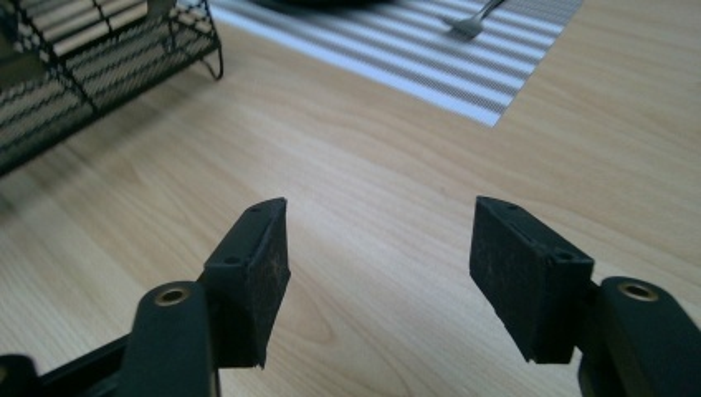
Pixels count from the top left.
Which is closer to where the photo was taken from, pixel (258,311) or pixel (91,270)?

Pixel (258,311)

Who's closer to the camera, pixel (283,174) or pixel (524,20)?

Pixel (283,174)

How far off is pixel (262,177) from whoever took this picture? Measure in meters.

About 0.218 m

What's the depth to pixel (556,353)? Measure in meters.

About 0.074 m

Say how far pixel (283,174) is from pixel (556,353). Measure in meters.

About 0.173 m

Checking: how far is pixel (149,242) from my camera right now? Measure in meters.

About 0.194 m

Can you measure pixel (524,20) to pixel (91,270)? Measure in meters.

About 0.369 m

